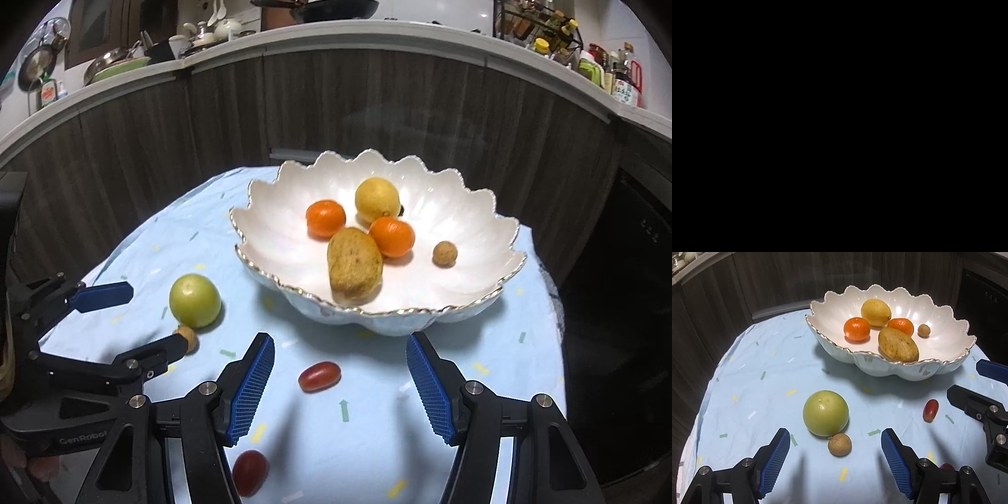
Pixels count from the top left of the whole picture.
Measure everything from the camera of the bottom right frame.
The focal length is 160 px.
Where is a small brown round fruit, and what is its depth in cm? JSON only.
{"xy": [840, 445], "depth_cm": 14.4}
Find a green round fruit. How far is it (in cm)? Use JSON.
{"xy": [825, 413], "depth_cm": 14.6}
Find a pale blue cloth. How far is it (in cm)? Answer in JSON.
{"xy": [764, 394], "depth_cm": 21.1}
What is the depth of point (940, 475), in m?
0.058
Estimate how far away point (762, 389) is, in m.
0.218
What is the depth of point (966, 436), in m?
0.142
